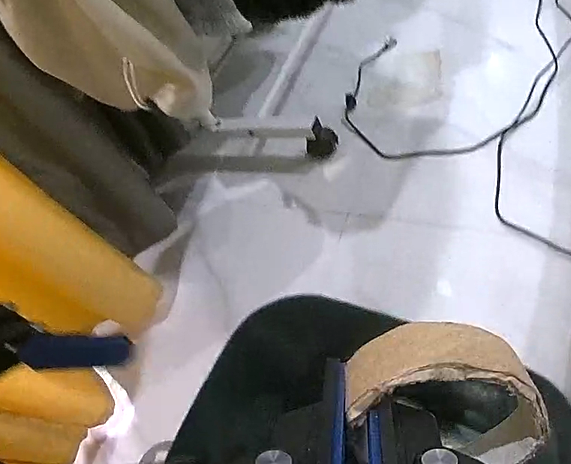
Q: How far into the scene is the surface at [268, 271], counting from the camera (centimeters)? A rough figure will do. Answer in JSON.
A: {"value_cm": 65}
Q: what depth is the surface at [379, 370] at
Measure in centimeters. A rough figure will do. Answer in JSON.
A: {"value_cm": 10}
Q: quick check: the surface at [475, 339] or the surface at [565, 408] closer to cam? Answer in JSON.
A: {"value": "surface at [475, 339]"}
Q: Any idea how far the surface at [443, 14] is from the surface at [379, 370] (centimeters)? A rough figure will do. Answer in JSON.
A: {"value_cm": 88}
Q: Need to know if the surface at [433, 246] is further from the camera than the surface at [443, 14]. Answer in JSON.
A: {"value": false}
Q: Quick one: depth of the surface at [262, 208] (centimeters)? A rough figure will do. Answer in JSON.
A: {"value_cm": 71}
